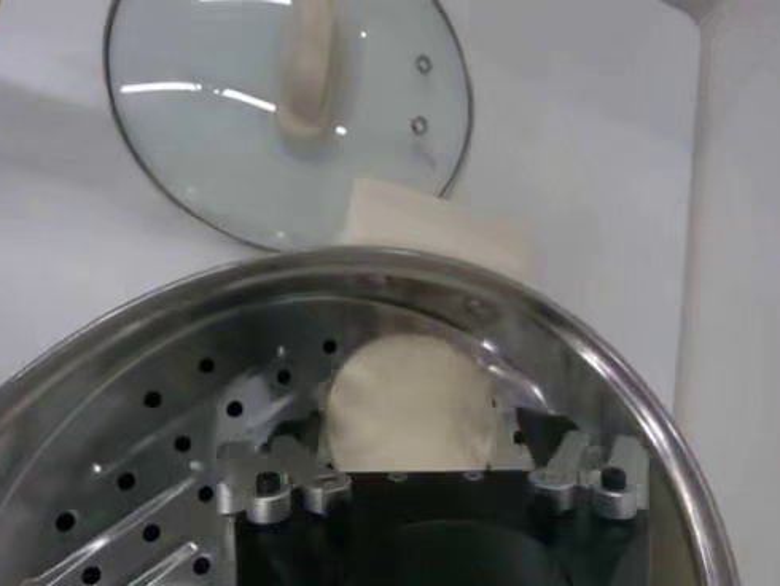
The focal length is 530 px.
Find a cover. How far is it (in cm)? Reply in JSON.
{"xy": [204, 144], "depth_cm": 38.7}
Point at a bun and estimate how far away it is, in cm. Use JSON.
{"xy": [408, 398], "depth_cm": 24.1}
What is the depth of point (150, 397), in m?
0.219
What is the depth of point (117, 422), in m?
0.212
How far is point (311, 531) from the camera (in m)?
0.141
